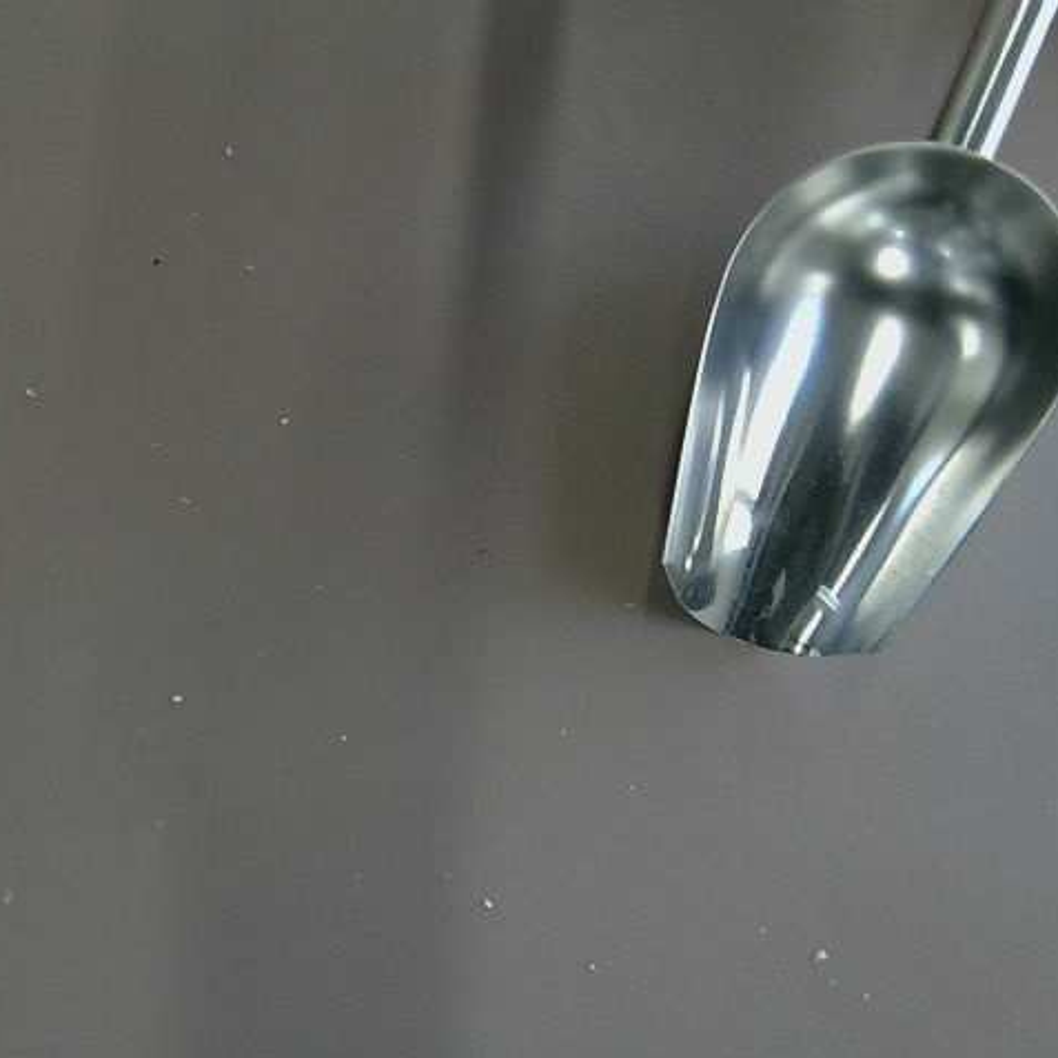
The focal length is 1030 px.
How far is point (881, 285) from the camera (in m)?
0.295
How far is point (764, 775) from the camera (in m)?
0.315
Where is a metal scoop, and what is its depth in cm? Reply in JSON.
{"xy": [868, 400], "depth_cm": 29.5}
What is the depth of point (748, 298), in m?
0.288
